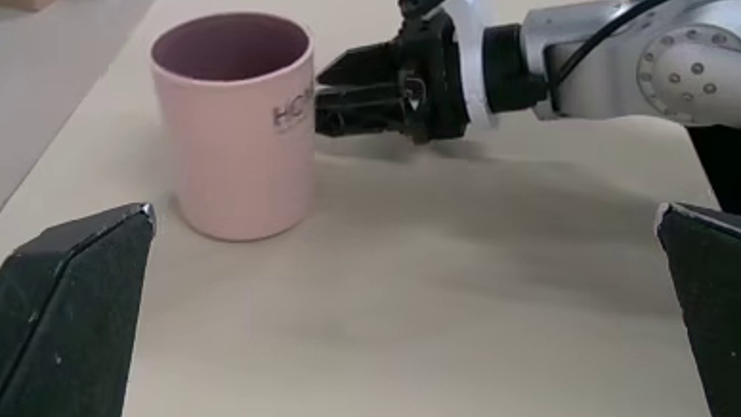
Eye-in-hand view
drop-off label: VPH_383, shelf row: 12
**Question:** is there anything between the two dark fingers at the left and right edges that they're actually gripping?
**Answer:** no, the two fingers at the edges are wide open and not gripping anything.

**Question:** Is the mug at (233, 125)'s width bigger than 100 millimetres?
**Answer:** no

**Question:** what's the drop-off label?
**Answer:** the drop-off label is VPH_383.

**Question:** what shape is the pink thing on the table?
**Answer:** a cylinder, open at the top

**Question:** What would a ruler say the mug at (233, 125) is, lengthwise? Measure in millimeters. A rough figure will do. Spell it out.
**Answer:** one hundred twenty-four millimetres

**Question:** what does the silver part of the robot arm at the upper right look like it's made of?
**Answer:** it looks like it's made of metal.

